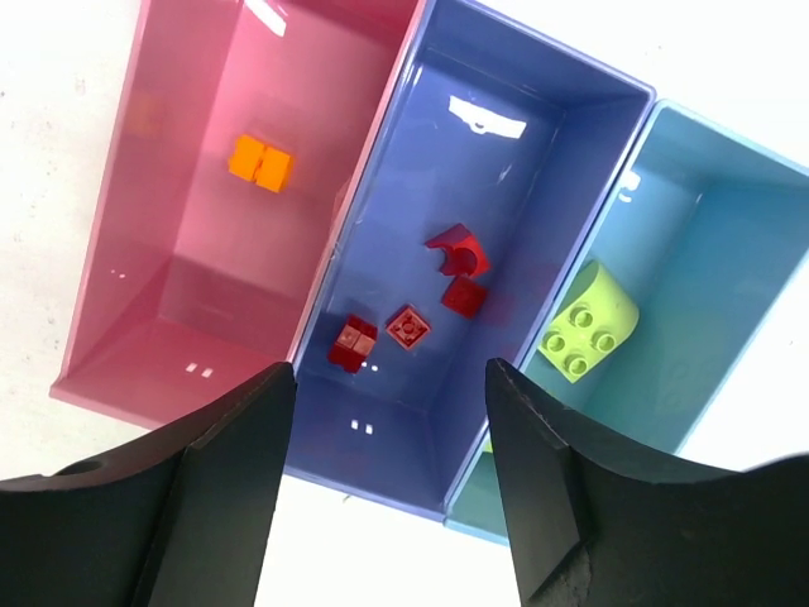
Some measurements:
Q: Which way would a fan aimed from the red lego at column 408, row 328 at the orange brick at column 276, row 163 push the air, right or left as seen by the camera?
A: left
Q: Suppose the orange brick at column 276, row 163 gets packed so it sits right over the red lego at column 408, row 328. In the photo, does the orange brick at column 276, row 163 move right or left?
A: right
